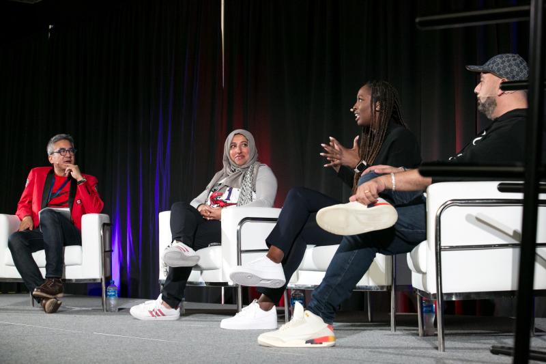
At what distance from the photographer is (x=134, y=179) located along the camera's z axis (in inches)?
232

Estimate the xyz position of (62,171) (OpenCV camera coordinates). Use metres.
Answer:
(-1.51, -0.07, 4.55)

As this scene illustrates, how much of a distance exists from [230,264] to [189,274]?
0.83 feet

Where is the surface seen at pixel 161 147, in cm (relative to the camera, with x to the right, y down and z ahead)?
(-101, -31, 572)

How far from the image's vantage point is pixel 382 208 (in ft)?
6.63

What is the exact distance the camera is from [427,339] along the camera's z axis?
2447 mm

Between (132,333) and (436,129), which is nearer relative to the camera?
(132,333)

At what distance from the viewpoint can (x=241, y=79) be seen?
5172 mm

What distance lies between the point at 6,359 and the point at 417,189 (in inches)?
56.0

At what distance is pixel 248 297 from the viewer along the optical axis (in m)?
4.96

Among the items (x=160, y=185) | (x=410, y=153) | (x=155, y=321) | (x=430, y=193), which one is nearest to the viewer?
(x=430, y=193)

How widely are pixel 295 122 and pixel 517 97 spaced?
252cm

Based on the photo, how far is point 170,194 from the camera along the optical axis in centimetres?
553

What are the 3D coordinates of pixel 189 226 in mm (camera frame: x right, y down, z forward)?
(-438, 233, 3324)

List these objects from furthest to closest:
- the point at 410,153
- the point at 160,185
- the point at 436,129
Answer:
the point at 160,185 → the point at 436,129 → the point at 410,153

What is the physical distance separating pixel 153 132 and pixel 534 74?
5286 mm

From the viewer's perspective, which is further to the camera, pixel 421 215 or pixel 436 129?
pixel 436 129

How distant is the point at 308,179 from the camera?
179 inches

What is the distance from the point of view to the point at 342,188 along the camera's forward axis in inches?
171

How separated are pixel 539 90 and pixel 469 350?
161 centimetres

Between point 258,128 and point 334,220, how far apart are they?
2.99 m

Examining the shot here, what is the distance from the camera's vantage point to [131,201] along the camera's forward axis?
19.3 feet

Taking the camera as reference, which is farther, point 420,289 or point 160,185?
point 160,185
